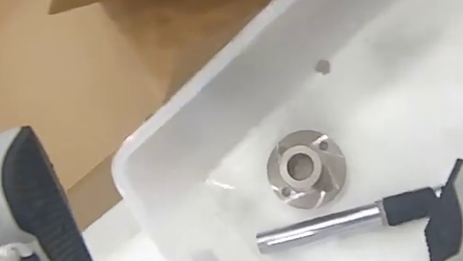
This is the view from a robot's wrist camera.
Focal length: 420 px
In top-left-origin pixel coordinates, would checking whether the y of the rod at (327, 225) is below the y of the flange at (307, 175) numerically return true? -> no
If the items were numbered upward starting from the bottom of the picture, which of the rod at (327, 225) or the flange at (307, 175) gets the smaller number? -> the rod
